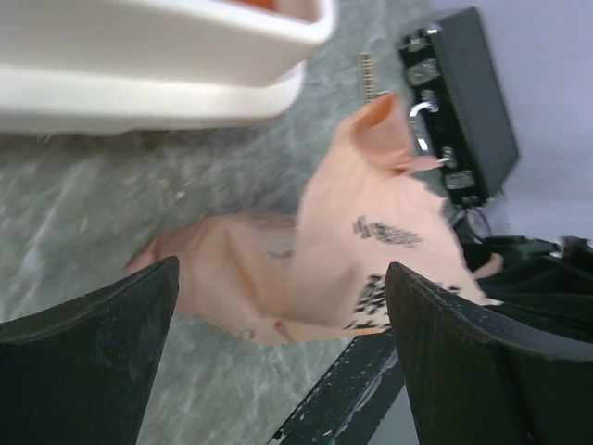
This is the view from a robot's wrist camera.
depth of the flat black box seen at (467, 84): 57 cm
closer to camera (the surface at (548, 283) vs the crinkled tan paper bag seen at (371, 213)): the crinkled tan paper bag seen at (371, 213)
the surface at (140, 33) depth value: 16 cm
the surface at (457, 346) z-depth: 8 cm
